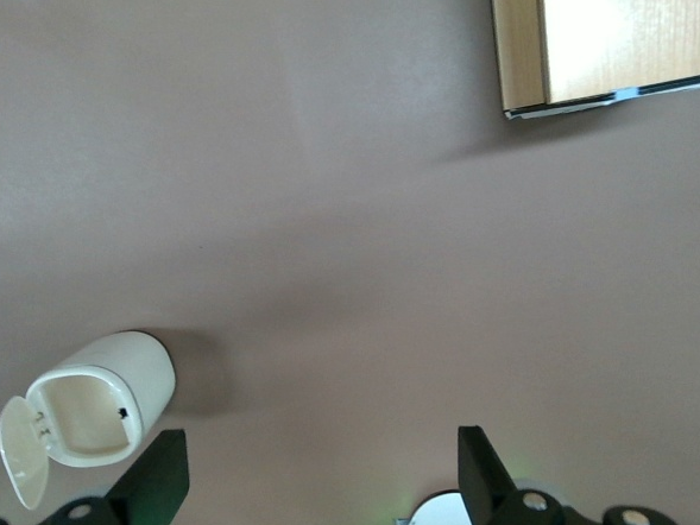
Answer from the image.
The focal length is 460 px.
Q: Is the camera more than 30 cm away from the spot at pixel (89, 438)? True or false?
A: True.
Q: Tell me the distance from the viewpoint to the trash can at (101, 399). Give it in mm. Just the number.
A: 584
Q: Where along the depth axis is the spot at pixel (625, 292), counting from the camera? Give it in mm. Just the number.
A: 615
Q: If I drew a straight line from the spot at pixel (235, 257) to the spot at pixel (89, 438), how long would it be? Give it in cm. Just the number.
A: 29.3
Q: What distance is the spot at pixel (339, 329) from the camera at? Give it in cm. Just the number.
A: 64.7
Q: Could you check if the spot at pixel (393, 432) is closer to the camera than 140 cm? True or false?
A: True.
